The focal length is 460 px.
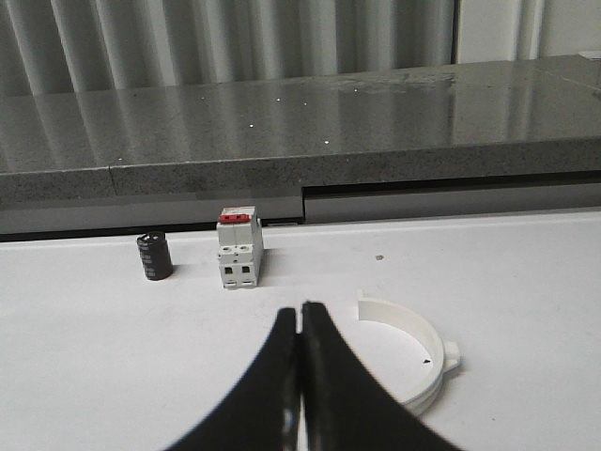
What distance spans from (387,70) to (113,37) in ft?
2.041

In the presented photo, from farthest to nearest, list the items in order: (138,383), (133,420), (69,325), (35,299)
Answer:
(35,299) → (69,325) → (138,383) → (133,420)

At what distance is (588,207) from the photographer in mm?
577

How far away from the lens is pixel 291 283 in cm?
47.9

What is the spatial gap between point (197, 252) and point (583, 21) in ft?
3.229

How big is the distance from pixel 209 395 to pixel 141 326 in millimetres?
120

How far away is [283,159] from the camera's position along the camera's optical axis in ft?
1.786

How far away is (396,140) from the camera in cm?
56.7

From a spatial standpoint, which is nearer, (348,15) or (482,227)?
(482,227)

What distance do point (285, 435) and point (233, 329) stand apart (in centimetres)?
36.8

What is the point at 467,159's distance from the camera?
537 mm

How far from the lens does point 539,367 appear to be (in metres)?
0.350

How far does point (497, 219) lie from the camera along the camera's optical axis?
22.38 inches

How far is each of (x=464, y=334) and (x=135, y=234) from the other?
424mm

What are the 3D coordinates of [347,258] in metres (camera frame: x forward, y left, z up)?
(0.513, -0.056, -0.049)

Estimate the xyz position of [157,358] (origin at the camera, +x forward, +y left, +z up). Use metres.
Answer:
(0.393, 0.119, -0.122)

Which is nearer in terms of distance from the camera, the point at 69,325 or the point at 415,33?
the point at 69,325

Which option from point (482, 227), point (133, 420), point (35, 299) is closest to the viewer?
point (133, 420)

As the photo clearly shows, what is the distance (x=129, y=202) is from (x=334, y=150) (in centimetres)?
26.6

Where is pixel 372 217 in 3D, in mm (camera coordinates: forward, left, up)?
(594, -96, -4)

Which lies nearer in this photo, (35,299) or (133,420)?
(133,420)

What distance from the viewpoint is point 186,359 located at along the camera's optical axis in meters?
0.389

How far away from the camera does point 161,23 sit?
1033 millimetres
